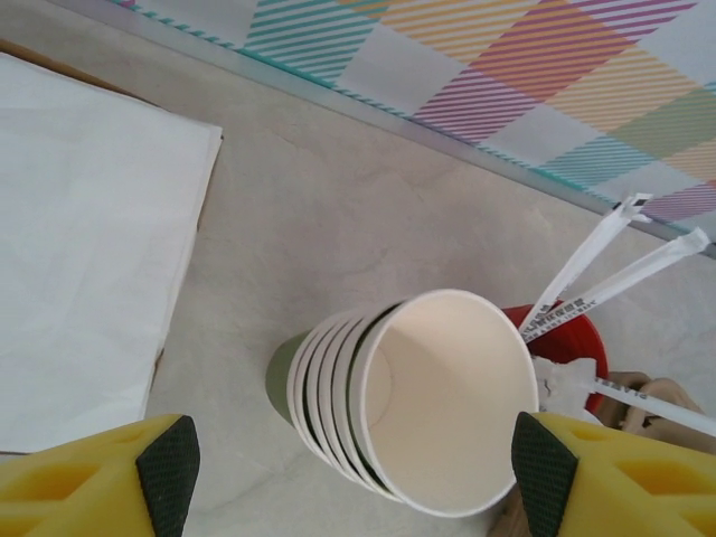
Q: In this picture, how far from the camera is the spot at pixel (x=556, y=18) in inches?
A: 12.5 inches
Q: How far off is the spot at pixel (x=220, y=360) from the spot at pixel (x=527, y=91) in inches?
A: 13.8 inches
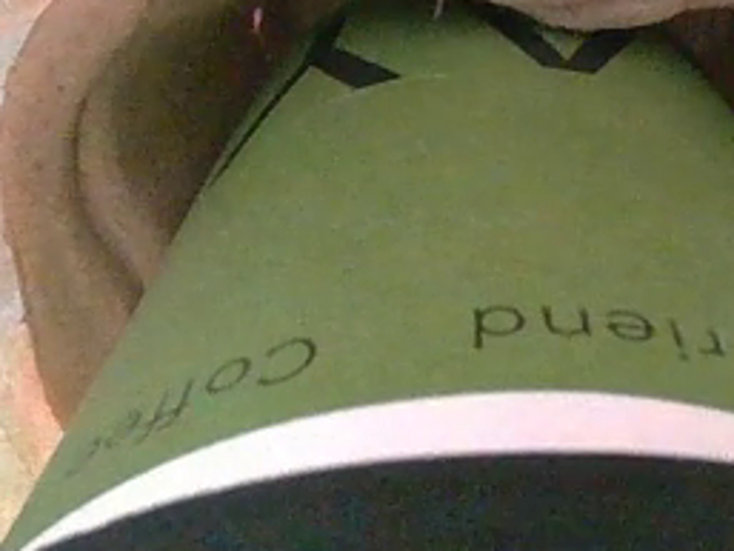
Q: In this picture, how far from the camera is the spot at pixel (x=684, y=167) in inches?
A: 3.5 inches
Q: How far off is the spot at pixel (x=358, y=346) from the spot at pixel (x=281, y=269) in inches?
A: 0.5 inches
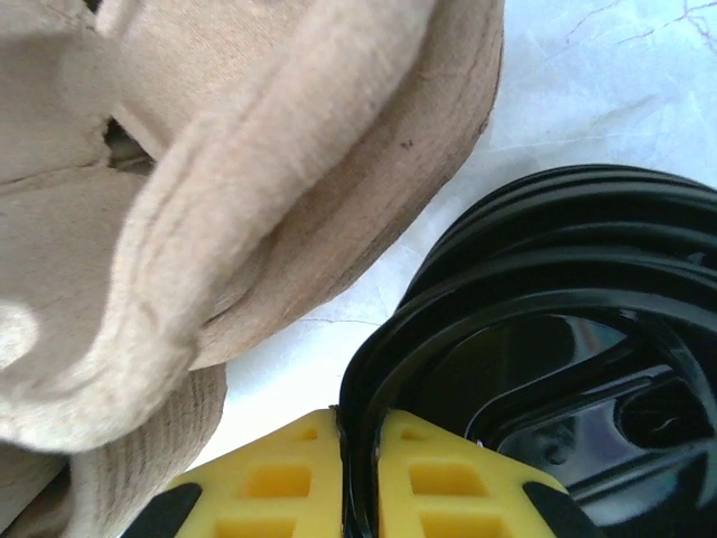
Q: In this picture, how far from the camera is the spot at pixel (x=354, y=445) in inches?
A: 3.2 inches
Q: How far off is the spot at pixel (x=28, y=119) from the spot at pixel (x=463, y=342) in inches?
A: 4.0 inches
